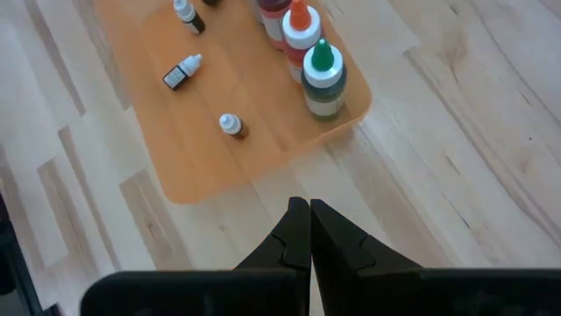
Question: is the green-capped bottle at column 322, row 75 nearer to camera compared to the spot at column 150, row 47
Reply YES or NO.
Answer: YES

